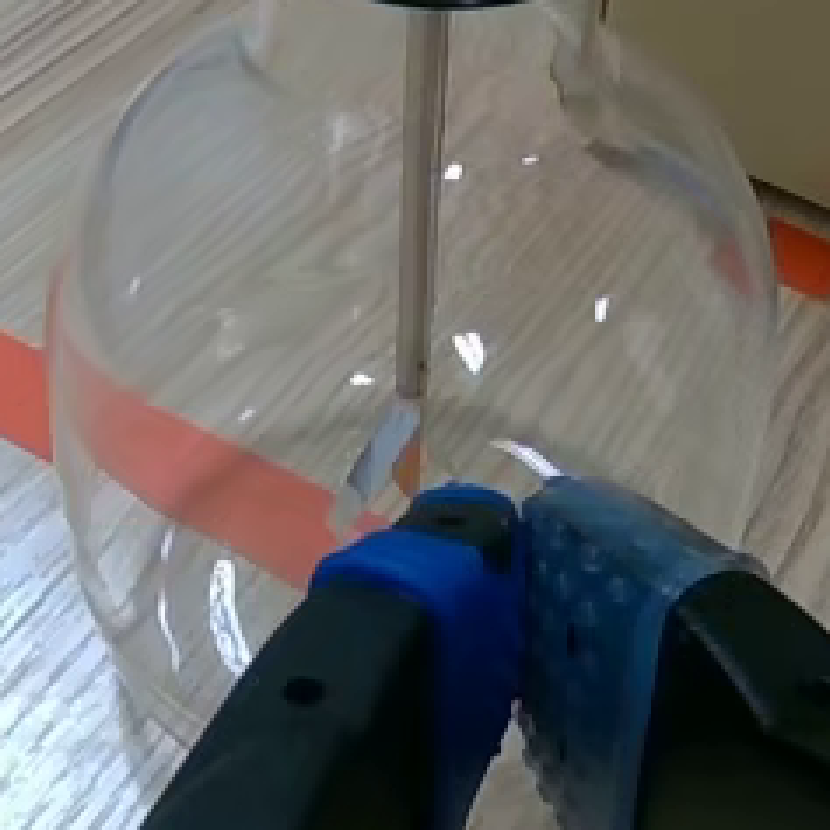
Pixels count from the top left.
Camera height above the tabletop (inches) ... 6.9
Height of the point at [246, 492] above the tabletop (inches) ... 2.7
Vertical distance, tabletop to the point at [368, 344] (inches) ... 3.3
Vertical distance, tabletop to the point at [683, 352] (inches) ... 2.9
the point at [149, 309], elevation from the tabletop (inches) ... 3.2
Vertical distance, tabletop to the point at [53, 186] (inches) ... 0.0
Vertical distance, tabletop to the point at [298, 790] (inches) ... 3.9
